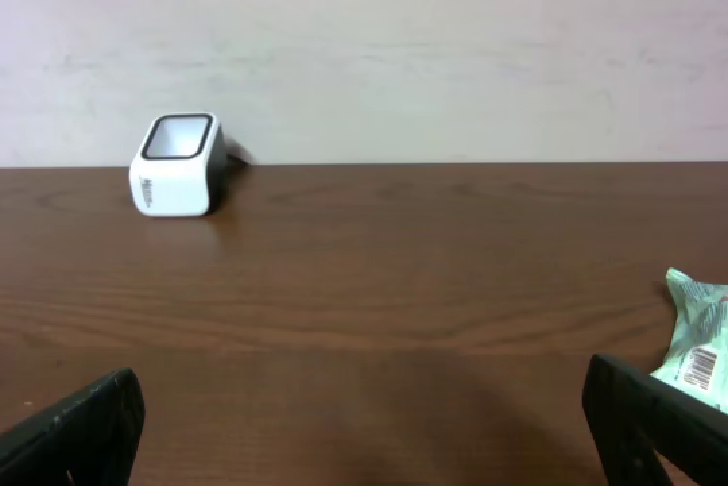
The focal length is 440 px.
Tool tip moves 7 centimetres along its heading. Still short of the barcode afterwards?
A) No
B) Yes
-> B)
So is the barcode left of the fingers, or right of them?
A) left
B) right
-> B)
